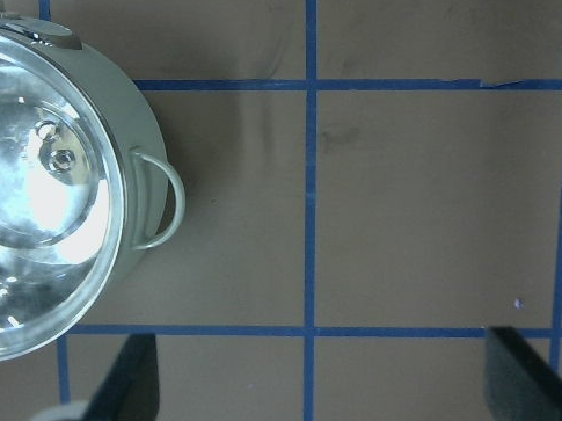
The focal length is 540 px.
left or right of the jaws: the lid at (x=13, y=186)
Left.

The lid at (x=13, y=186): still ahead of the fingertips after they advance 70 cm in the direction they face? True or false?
False.

